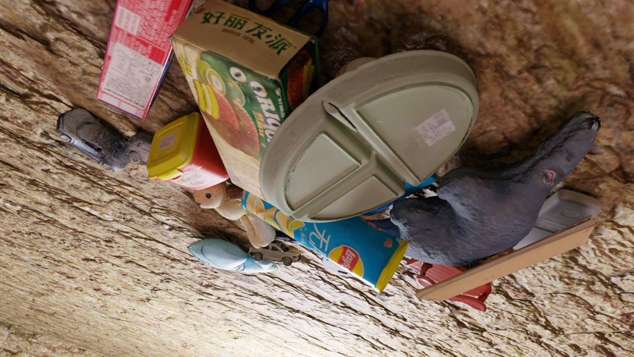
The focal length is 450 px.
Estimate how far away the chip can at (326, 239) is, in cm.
57.5
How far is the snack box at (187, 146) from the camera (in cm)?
57.3
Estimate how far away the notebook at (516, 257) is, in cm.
57.8
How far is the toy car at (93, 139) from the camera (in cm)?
61.1
